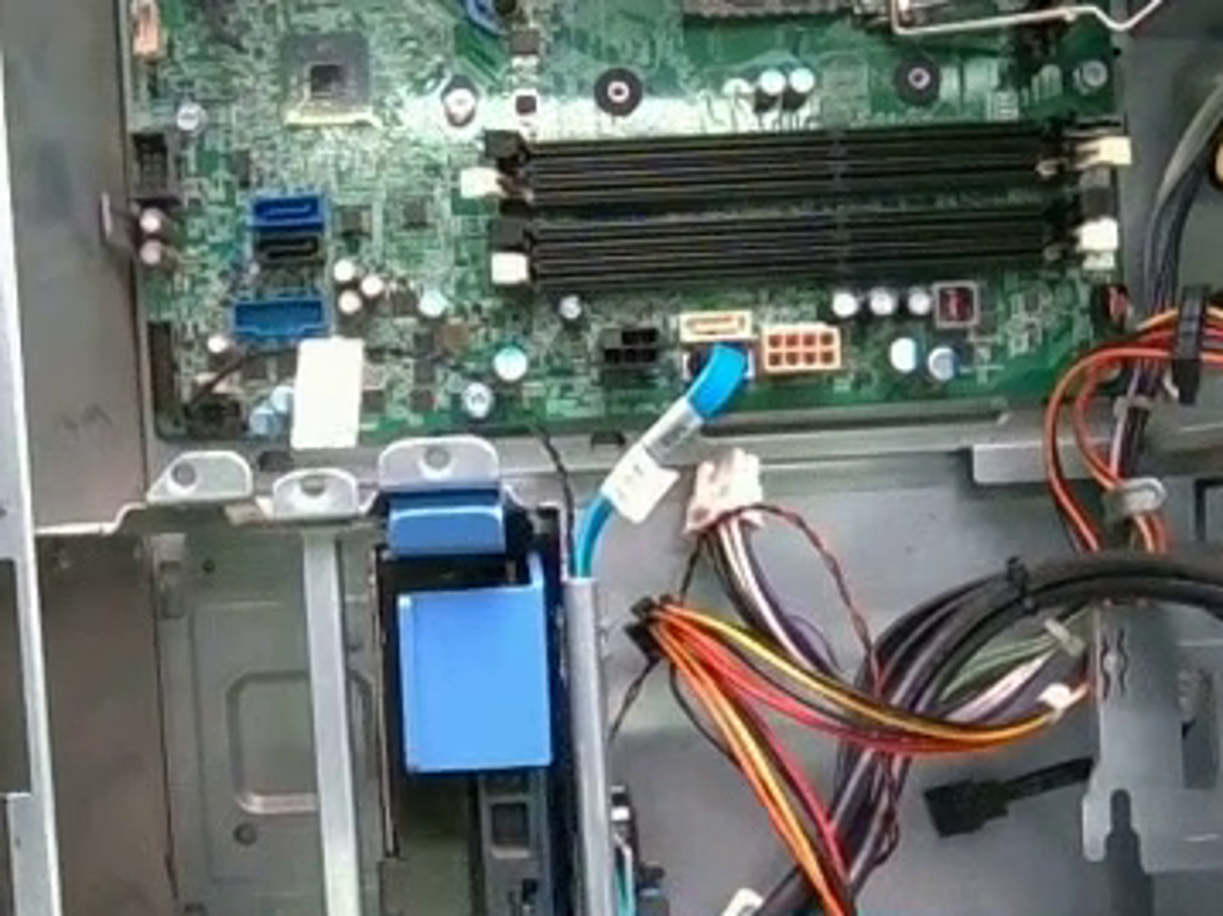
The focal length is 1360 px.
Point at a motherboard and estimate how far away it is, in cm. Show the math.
Pixel: (538, 87)
Endpoints: (128, 76), (1115, 76)
Apparent size = 1115 - 128 = 987 px
True size ~ 24.2 cm
Depth = focal length * true size / apparent size = 1360 * 24.2 / 987 = 33.3 cm
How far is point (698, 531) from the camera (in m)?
0.34
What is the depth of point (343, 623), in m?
0.20
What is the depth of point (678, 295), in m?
0.33
